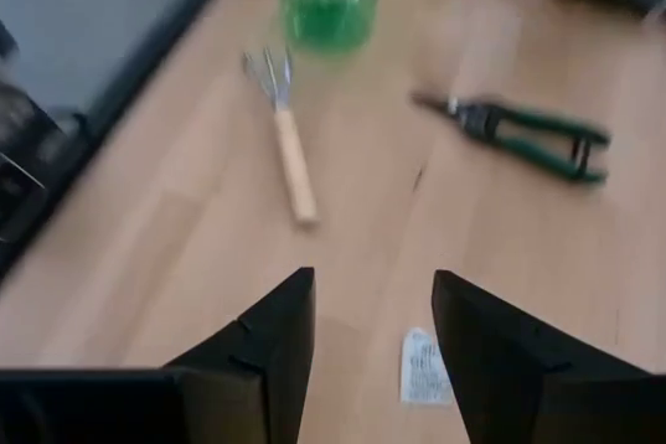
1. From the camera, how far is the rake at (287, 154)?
303 millimetres.
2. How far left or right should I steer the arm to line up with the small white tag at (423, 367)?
Right 42 millimetres.
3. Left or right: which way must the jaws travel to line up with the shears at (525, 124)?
Right.
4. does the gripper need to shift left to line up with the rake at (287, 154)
Yes.
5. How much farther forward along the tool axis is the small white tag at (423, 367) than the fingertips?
111 millimetres.
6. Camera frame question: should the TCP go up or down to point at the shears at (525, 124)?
Up.
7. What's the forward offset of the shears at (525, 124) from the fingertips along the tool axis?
246 millimetres.
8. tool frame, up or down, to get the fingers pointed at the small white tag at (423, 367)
Down.
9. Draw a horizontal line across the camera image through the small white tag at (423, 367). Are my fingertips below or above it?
Above.
